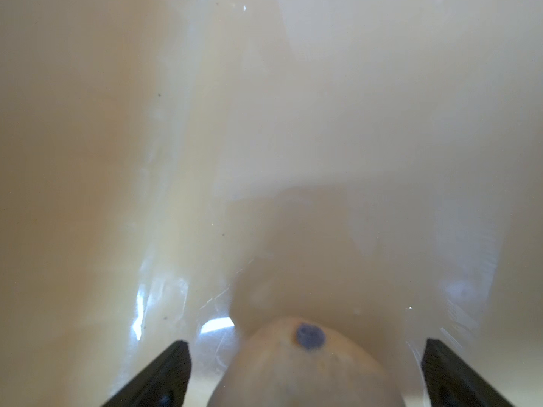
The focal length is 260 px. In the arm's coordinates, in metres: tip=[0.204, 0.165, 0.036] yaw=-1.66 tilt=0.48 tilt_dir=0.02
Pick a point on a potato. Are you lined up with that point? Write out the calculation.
Potato: pixel (301, 393)
Where the gripper would land: (308, 359)
Error right in the image ≈ 0.000 m
Error up in the image ≈ 0.001 m
Image right, in the arm's axes = (cos(yaw), sin(yaw)) = (cos(-1.66), sin(-1.66)) = (-0.089, -0.996)
Image up, in the arm's axes = (-sin(yaw), cos(yaw)) = (0.996, -0.089)
Move = error right * image right + error up * image up = 0.000 * (-0.089, -0.996) + 0.001 * (0.996, -0.089) = (0.001, 0.000) m
Goal = tip + move = (0.204, 0.165) + (0.001, 0.000) = (0.205, 0.165) m
Distance to move = sqrt(0.001^2 + 0.000^2) = 0.001 m
Lined up (within 0.02 m)? 0.001 < 0.02, so yes
